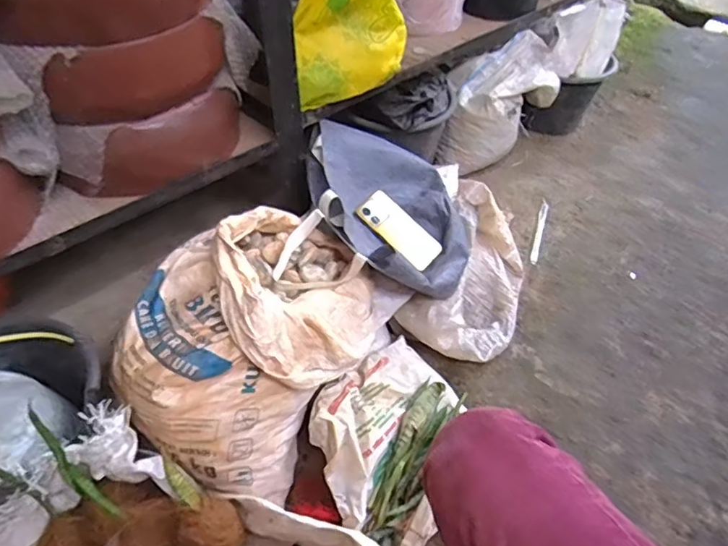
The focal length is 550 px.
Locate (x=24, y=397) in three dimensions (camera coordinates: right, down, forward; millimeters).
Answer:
(-462, 170, 780)

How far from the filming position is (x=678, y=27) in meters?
1.84

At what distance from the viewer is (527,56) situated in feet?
4.14

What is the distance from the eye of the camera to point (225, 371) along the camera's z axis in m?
0.78

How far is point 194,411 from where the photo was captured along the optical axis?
781 millimetres

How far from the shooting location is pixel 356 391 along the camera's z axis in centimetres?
89.2

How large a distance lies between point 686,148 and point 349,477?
1.25m

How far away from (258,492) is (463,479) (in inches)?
19.98

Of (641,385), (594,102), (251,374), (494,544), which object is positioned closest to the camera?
(494,544)

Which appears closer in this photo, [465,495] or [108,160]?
[465,495]

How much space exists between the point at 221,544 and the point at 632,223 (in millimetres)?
1083

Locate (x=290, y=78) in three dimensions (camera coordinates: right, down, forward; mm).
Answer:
(-121, -329, 926)

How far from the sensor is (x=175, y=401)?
775 millimetres

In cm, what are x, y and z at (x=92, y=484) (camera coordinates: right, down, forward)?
(-34.2, 26.8, 71.9)

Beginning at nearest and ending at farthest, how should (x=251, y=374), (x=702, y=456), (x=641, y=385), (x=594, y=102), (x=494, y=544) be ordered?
(x=494, y=544) → (x=251, y=374) → (x=702, y=456) → (x=641, y=385) → (x=594, y=102)

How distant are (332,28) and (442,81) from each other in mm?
453

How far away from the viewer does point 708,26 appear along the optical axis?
6.235ft

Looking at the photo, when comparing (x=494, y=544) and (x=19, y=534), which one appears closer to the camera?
(x=494, y=544)

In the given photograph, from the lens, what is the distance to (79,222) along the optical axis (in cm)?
82.5

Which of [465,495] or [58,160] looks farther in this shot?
[58,160]

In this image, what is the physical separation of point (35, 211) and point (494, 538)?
0.79m

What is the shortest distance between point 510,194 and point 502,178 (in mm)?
70

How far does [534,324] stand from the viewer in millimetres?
1072
